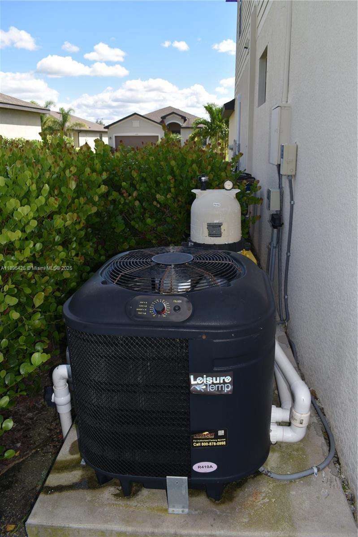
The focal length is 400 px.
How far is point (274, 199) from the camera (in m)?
3.584
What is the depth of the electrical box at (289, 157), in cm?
294.0
